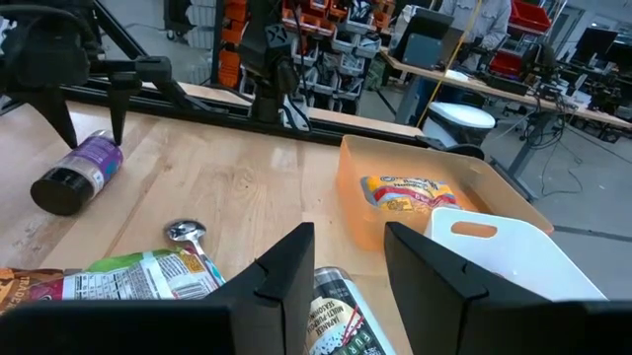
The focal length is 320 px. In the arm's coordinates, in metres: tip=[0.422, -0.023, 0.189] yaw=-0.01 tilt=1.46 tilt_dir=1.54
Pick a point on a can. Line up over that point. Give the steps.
Can: pixel (346, 333)
Spot straight below the gripper: below the image
Gap right in the image ≈ 0.035 m
Gap up in the image ≈ 0.057 m
Image right, in the arm's axes = (cos(yaw), sin(yaw)) = (cos(-0.01), sin(-0.01)) = (1.000, -0.010)
Image up, in the arm's axes = (-sin(yaw), cos(yaw)) = (0.010, 1.000)
Move = gap right × image right + gap up × image up = 0.035 × (1.000, -0.010) + 0.057 × (0.010, 1.000) = (0.036, 0.057) m
New position = tip + move = (0.422, -0.023) + (0.036, 0.057) = (0.458, 0.034) m
Distance to move = √(0.036² + 0.057²) = 0.067 m
Lined up before the move (within 0.02 m)? 0.067 ≥ 0.02, so no
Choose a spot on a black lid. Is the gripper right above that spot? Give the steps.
Black lid: pixel (62, 191)
Spot straight below the gripper: below the image
Gap right in the image ≈ -0.231 m
Gap up in the image ≈ 0.172 m
Image right, in the arm's axes = (cos(yaw), sin(yaw)) = (cos(-0.01), sin(-0.01)) = (1.000, -0.010)
Image up, in the arm's axes = (-sin(yaw), cos(yaw)) = (0.010, 1.000)
Move = gap right × image right + gap up × image up = -0.231 × (1.000, -0.010) + 0.172 × (0.010, 1.000) = (-0.229, 0.174) m
New position = tip + move = (0.422, -0.023) + (-0.229, 0.174) = (0.193, 0.151) m
Distance to move = √((-0.229)² + 0.174²) = 0.288 m
Lined up (within 0.02 m)? 0.288 ≥ 0.02, so no
